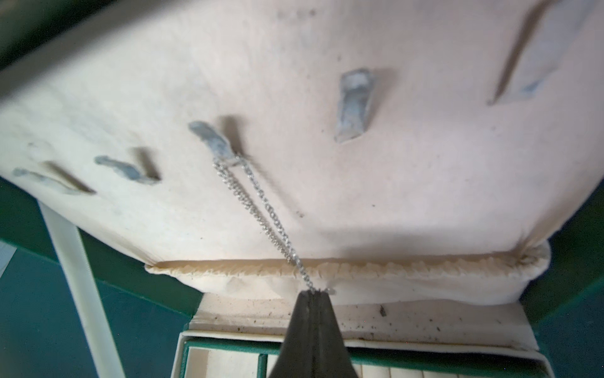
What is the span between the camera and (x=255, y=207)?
8.7cm

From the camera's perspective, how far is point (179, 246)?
0.389 feet

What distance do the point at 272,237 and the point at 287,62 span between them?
0.239 feet

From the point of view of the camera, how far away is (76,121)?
0.209 feet

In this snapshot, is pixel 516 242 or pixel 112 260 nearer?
pixel 516 242

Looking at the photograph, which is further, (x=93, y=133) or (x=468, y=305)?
(x=468, y=305)

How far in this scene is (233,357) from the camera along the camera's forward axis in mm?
157

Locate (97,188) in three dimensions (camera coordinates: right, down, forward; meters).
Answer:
(-0.087, 0.002, 0.086)

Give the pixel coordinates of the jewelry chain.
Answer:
(273,216)

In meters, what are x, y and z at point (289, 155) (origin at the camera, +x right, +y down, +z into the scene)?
(-0.006, -0.008, 0.066)

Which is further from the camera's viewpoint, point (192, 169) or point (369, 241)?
point (369, 241)

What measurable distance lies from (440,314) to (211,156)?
5.66 inches

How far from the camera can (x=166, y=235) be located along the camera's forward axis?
0.364 ft

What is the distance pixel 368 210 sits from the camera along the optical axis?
0.268ft

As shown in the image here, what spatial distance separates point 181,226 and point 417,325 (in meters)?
0.140

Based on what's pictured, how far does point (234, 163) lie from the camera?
0.232 feet

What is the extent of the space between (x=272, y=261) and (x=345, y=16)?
0.349ft

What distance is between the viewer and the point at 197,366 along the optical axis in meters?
0.159

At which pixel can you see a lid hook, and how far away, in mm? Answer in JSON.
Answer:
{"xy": [213, 140], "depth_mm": 64}
